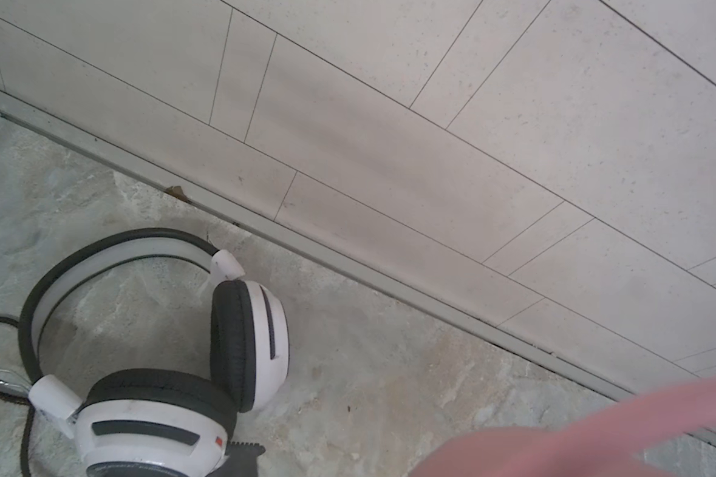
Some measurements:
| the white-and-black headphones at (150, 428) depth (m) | 0.250 |
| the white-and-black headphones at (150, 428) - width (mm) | 191 |
